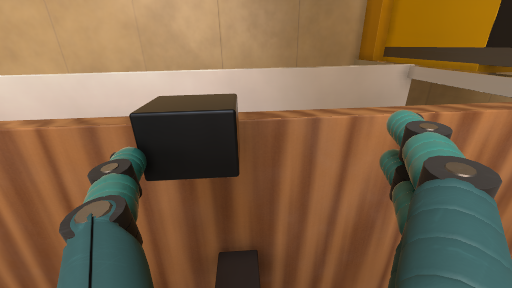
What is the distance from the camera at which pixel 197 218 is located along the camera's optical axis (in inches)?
10.01

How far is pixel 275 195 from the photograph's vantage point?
0.248 metres

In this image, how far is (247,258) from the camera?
0.873 feet

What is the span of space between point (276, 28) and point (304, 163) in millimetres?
878

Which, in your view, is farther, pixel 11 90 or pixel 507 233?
pixel 11 90

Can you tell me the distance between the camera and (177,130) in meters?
0.131

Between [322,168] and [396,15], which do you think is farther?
[396,15]

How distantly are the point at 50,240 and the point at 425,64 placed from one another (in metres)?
0.944

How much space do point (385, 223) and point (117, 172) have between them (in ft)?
0.957

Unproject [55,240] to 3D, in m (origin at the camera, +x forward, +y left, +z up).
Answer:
(0.254, 0.226, -0.109)

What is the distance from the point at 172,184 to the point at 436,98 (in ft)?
4.412

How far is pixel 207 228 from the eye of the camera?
10.27 inches

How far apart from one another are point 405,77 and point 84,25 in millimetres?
1198

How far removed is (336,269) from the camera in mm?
302

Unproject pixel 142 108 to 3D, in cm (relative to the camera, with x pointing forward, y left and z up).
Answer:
(13.5, 6.8, 2.1)

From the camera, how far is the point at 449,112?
0.728ft

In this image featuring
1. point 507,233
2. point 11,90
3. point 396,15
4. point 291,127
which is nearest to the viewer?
point 291,127

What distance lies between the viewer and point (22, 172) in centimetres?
21.9

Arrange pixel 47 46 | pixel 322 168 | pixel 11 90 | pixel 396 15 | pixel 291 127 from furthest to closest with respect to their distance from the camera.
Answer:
pixel 47 46, pixel 396 15, pixel 11 90, pixel 322 168, pixel 291 127

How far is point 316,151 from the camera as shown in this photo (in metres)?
0.229

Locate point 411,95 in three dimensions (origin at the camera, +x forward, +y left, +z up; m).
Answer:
(1.103, -0.759, 0.237)

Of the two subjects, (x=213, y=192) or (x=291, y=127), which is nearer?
(x=291, y=127)

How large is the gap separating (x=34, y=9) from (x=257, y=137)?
1195 millimetres
